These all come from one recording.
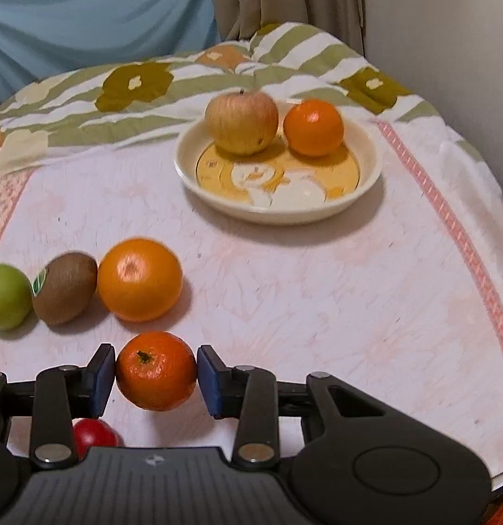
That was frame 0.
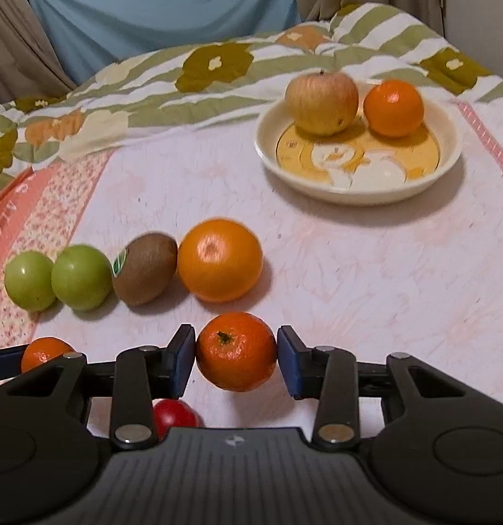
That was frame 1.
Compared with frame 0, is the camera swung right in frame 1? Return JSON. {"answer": "no"}
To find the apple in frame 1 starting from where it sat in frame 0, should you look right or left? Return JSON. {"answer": "right"}
